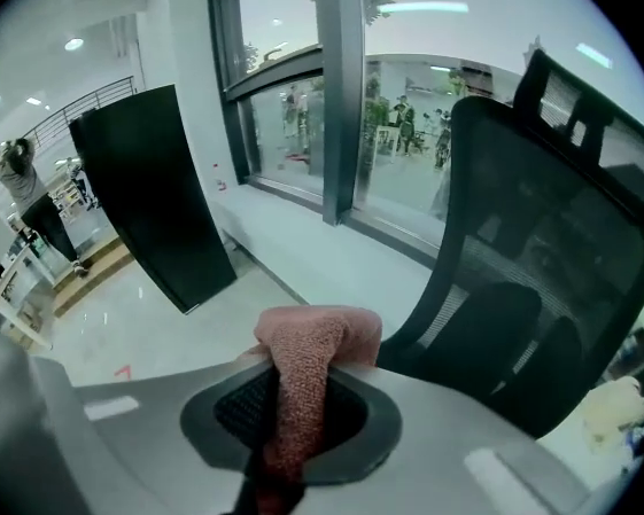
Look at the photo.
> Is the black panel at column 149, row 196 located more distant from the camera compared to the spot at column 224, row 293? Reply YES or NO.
NO
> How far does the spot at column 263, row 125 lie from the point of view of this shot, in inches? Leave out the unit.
41.5
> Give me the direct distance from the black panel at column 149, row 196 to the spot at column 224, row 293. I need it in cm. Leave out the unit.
69.1
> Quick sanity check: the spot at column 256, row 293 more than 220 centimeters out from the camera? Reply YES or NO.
NO
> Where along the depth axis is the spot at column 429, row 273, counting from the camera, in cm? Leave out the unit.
59.9
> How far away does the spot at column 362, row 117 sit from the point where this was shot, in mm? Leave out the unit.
545
